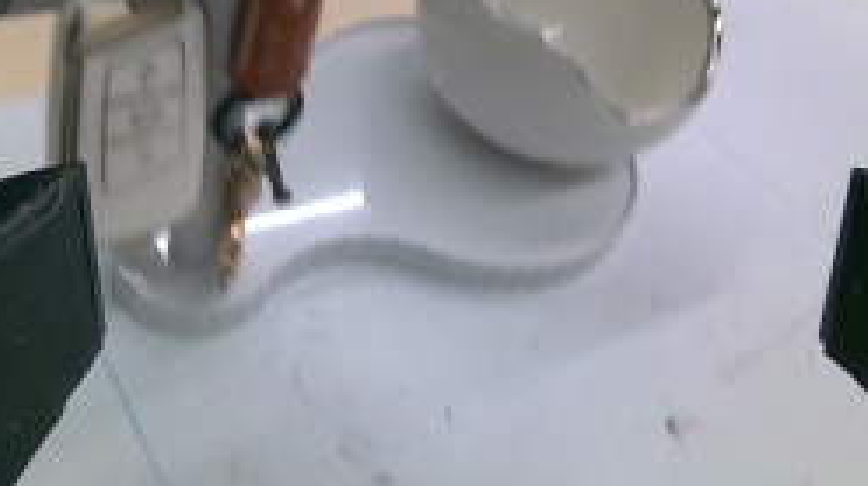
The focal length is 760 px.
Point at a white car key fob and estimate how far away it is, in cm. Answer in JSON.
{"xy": [131, 40], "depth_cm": 17.7}
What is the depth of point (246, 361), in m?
0.259
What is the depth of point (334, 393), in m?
0.258
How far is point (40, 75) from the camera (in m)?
0.361
